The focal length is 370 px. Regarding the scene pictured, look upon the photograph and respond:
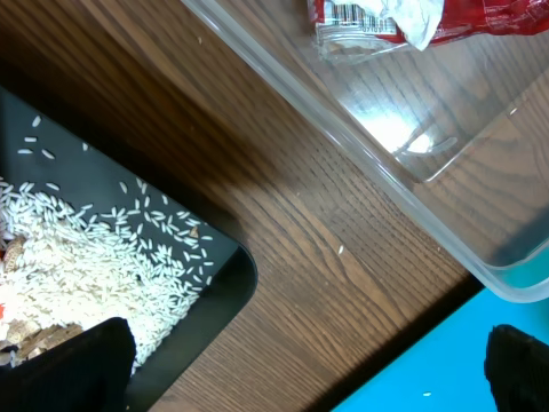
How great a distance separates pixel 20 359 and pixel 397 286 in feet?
0.77

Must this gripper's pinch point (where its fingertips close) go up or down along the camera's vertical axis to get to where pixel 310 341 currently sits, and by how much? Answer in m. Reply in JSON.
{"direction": "down", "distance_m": 0.059}

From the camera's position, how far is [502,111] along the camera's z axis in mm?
200

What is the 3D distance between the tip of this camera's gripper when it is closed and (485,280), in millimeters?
71

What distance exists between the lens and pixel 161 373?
0.23 meters

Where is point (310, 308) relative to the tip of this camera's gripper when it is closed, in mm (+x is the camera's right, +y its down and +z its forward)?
(15, 33, 148)

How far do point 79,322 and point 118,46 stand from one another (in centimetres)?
15.4

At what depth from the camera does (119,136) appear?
0.650ft

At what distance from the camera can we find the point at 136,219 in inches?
8.29

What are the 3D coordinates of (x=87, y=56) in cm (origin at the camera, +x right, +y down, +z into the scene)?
(-8.8, -7.0, 18.4)

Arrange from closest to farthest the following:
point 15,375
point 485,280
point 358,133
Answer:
1. point 15,375
2. point 485,280
3. point 358,133

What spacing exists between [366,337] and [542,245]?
135 millimetres

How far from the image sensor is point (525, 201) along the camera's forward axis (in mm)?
221

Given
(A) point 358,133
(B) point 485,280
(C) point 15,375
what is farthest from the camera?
(A) point 358,133

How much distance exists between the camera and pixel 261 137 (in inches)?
7.91

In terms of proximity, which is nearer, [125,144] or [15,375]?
[15,375]

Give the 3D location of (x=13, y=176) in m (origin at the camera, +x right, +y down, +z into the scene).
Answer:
(-0.130, -0.015, 0.198)

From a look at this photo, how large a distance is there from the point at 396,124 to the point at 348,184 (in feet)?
0.14

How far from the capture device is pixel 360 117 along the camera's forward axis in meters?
0.20

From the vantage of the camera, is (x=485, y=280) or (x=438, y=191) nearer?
(x=485, y=280)

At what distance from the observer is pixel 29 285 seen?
212 mm

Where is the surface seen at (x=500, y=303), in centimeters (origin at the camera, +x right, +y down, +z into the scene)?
(15.9, 6.9, 24.5)

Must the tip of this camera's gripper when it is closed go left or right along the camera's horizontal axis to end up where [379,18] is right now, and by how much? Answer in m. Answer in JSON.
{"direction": "right", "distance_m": 0.035}

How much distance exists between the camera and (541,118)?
0.20 m

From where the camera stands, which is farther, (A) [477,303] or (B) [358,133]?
(A) [477,303]

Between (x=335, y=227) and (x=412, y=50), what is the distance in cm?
10.6

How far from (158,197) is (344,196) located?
0.10 m
